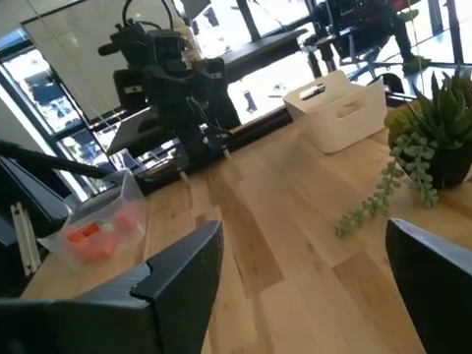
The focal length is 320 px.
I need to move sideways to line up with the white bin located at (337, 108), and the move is 8.1 centimetres to the right.
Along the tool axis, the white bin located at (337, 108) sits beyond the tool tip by 40.3 centimetres.
